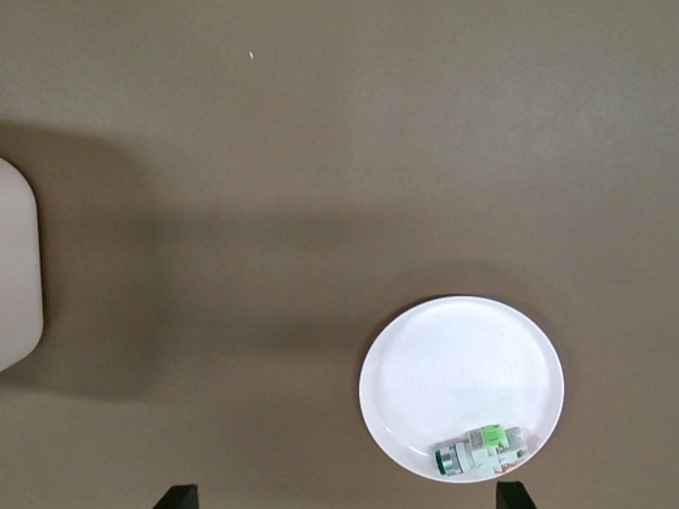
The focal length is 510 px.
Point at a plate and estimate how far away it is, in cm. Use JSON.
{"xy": [461, 364], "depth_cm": 46.7}
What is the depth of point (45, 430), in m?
0.52
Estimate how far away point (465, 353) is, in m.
0.46
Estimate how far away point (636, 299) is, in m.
0.44
